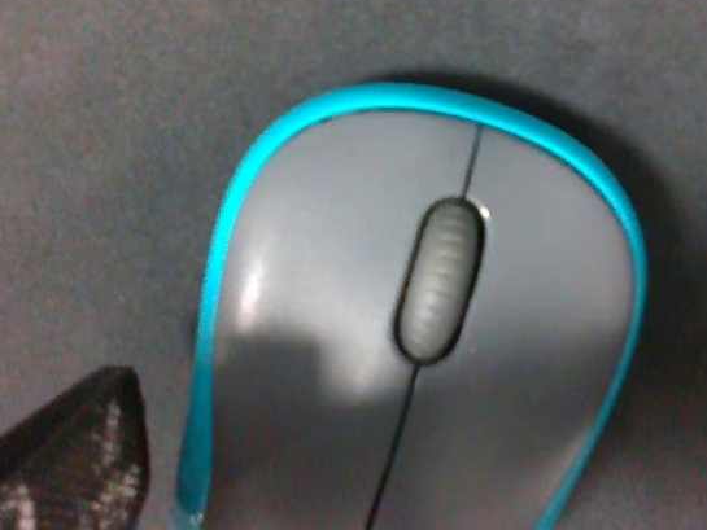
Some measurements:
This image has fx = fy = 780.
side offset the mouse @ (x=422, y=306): left 0.3 cm
